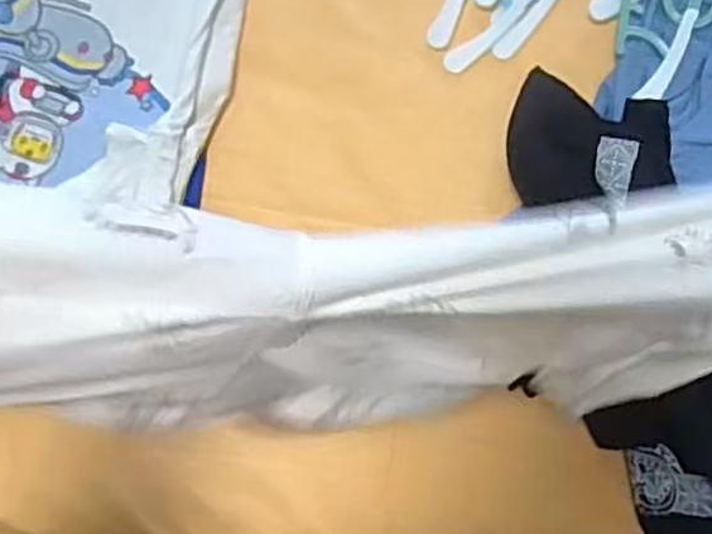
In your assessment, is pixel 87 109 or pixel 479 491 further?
pixel 87 109

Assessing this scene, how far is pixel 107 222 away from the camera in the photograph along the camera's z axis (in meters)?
0.329

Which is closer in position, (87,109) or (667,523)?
(667,523)

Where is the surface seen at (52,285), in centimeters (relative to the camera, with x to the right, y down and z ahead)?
(-10.4, 0.7, 32.1)

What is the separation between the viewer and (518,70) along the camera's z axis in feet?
2.534

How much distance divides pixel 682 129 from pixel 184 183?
44.0cm

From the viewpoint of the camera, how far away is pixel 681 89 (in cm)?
73.3

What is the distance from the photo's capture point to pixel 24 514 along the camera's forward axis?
0.794 meters

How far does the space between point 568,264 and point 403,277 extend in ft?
0.246

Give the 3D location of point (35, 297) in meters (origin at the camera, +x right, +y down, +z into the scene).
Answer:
(-0.108, 0.011, 0.319)

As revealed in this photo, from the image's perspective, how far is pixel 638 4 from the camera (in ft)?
2.443

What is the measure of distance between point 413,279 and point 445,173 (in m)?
0.434

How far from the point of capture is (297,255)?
13.98 inches

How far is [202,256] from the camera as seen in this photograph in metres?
0.341

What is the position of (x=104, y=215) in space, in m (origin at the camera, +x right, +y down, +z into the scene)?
(-0.088, -0.018, 0.329)

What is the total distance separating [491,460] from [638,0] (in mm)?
430

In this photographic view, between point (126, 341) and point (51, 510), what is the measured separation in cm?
52.1

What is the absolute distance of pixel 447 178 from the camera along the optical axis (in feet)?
2.579

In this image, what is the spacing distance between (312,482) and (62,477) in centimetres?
21.8

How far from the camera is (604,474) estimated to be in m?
0.715
